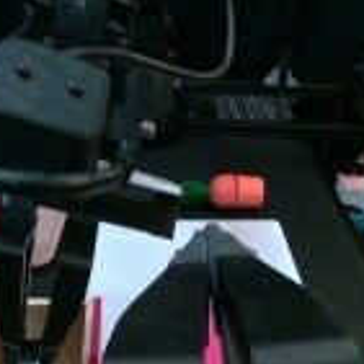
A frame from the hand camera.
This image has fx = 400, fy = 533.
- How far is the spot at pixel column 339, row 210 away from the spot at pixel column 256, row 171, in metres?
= 0.119
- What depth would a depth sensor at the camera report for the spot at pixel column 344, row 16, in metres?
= 0.674
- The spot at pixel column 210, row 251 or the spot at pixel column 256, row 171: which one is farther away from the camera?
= spot at pixel column 256, row 171
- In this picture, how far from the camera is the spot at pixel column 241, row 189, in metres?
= 0.488
